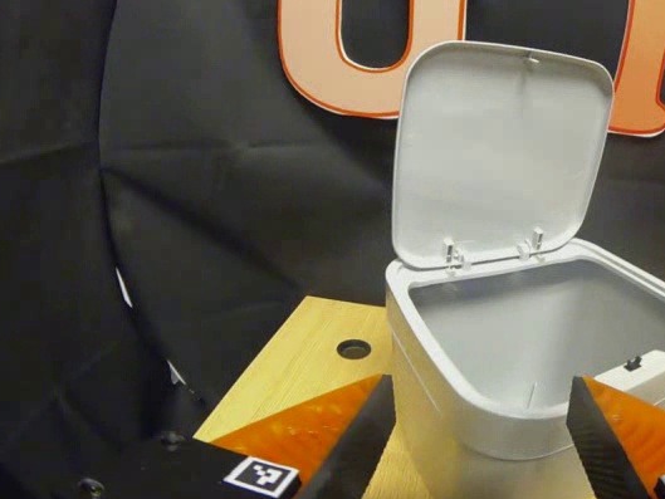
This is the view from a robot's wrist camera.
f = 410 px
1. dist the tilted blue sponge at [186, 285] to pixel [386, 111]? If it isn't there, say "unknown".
unknown
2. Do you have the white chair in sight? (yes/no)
no
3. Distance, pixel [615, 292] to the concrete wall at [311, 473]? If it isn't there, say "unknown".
unknown
